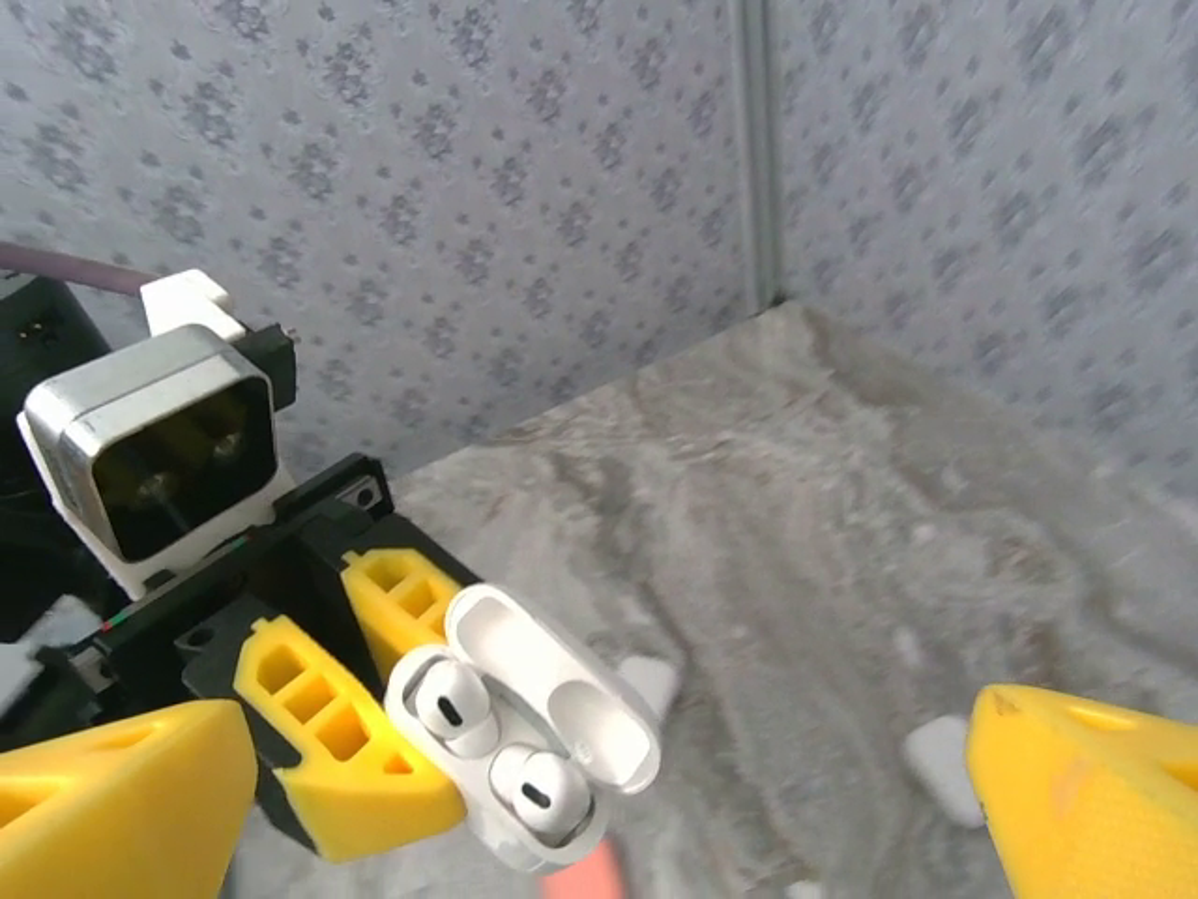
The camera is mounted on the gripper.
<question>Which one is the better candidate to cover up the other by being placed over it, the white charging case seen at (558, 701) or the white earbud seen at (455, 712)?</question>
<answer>The white charging case.</answer>
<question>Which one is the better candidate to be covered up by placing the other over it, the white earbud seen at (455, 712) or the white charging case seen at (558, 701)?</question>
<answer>The white earbud.</answer>
